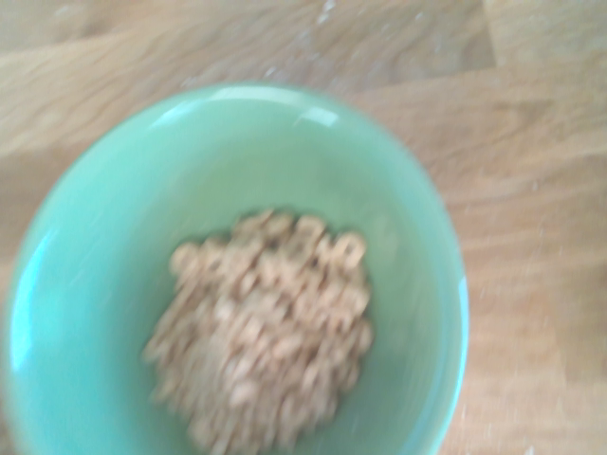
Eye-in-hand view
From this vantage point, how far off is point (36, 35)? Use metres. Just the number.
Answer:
0.289
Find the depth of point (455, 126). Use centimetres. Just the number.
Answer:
27.9
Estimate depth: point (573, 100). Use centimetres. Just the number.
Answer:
28.0
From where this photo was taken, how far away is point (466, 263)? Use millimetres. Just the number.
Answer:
269
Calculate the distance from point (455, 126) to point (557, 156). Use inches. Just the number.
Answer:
2.0
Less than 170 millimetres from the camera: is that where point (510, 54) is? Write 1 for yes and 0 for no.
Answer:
0
